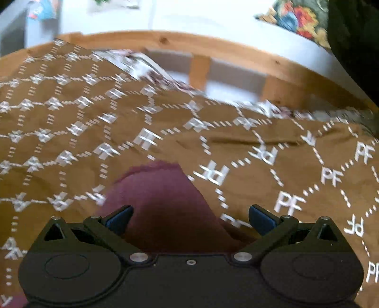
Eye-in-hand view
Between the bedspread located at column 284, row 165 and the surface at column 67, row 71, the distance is 47.9 cm.
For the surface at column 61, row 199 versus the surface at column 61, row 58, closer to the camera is the surface at column 61, row 199.
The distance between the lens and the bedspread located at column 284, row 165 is 20.9 cm.
